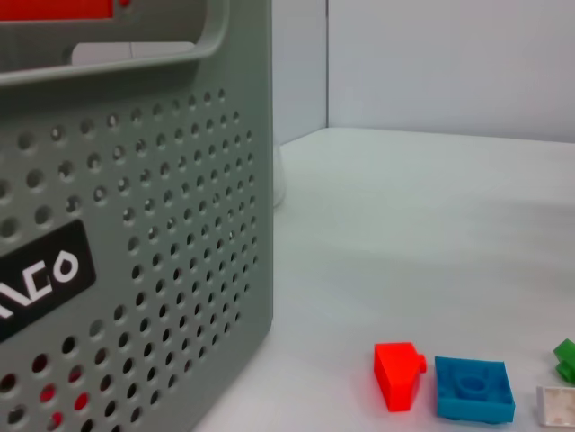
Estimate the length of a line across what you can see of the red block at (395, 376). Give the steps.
Real size ≈ 2.2 cm
Edge pixels: (375, 376), (419, 376)
Size in the image = 419 − 375 = 44 px
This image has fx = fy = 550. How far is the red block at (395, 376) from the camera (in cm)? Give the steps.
Depth = focal length × real size / size in the image = 550 × 2.2 / 44 = 27.5 cm
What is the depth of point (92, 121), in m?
0.160
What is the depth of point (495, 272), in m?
0.376
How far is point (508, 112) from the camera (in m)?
0.748
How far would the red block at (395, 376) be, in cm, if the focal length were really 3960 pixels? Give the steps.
Depth = focal length × real size / size in the image = 3960 × 2.2 / 44 = 198.0 cm
